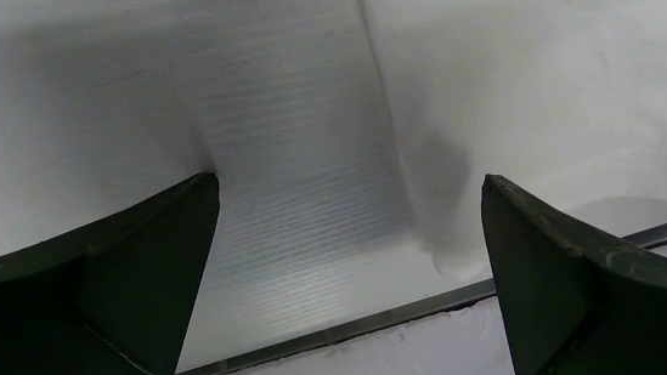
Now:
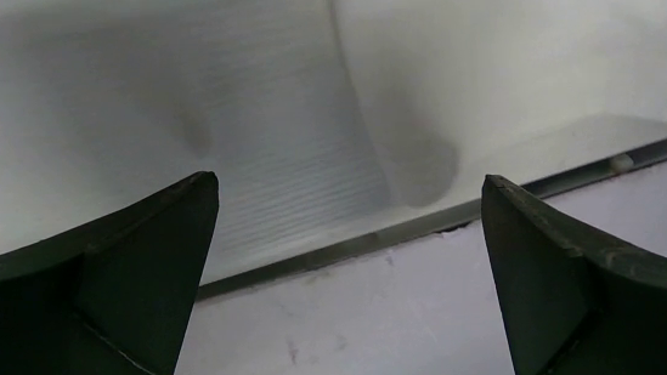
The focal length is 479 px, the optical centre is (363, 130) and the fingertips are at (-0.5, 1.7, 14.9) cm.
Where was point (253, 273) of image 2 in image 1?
[278, 347]
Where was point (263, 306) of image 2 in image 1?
out of view
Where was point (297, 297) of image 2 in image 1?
[316, 369]
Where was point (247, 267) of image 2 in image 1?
[272, 339]
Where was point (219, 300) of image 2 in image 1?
[246, 372]
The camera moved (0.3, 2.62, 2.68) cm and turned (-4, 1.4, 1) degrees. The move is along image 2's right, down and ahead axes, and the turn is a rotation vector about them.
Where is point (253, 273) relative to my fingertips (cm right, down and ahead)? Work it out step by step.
Match in image 1: (278, 347)
Lens distortion: small
With the camera's turn undone = (278, 347) rotated by (4, -1.4, -1) degrees = (272, 310)
Shift in y = 310 - 273 = 37 px
Pixels from centre = 310 - 130 = 180 px
Depth = (focal length * move down - pixels from centre * move ahead) / shift = (479 * 2.62 - 180 * 2.68) / 37 = (1254.98 - 482.4) / 37 = 772.58 / 37 = 20.9 cm
Right of the camera = (x - centre x) * depth / focal length = (253 - 363) * 20.9 / 479 = -4.8 cm
Down from the camera = (y - centre y) * depth / focal length = (273 - 130) * 20.9 / 479 = 6.2 cm
From the fingertips = (right, down, depth) - fingertips = (-4.8, 6.2, 20.9) - (-0.5, 1.7, 14.9) = (-4.3, 4.5, 6.0) cm
If I closed now, would that point be between the fingertips? no
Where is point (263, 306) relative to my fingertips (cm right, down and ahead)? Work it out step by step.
Match in image 1: out of view, so can't triangulate
Depth: about 21.1 cm
Right of the camera = (x - centre x) * depth / focal length = (263 - 363) * 21.1 / 479 = -4.4 cm
Down from the camera = (y - centre y) * depth / focal length = (306 - 130) * 21.1 / 479 = 7.8 cm
From the fingertips = (right, down, depth) - fingertips = (-4.4, 7.8, 21.1) - (-0.5, 1.7, 14.9) = (-3.9, 6.1, 6.2) cm
If I closed now, would that point be between the fingertips? no
